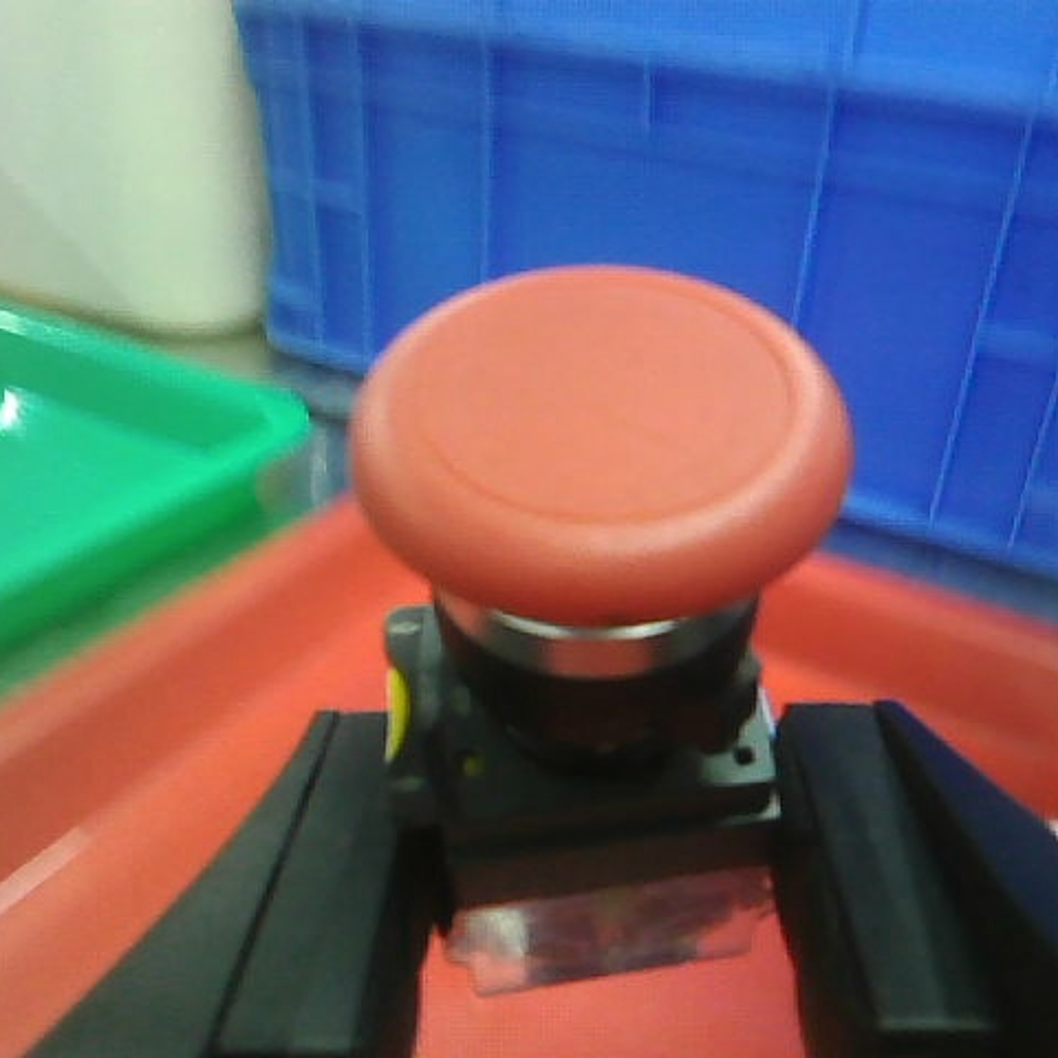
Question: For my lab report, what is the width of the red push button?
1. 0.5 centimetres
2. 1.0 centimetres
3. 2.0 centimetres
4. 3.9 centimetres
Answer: 4.

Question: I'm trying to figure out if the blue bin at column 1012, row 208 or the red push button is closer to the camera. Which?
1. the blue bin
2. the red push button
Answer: 2.

